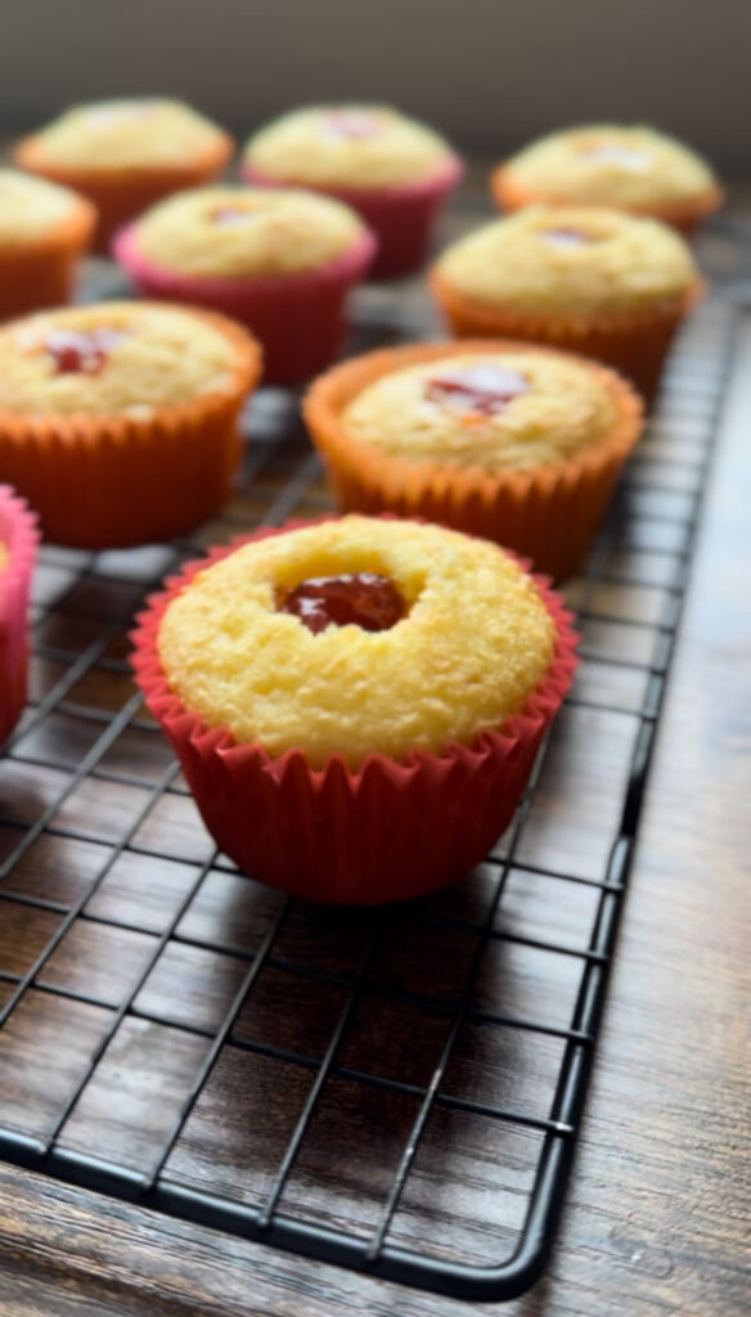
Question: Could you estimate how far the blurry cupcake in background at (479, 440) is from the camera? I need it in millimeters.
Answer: 373 mm

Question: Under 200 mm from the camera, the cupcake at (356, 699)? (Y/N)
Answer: N

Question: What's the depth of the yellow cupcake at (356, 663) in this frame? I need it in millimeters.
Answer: 296 mm

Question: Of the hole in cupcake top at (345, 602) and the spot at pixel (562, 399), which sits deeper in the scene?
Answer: the spot at pixel (562, 399)

